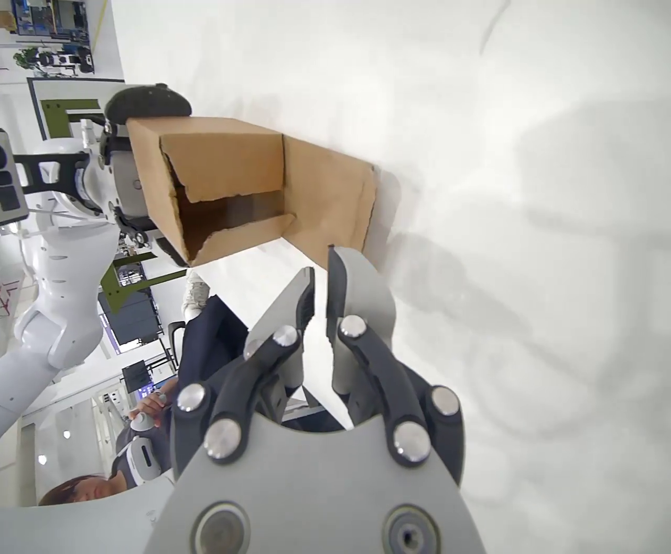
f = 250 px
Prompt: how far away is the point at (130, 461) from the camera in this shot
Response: About 74.0cm.

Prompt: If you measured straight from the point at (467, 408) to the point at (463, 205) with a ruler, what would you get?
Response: About 11.2cm.

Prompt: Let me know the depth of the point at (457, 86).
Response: About 8.8cm.

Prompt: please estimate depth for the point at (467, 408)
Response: About 13.2cm.

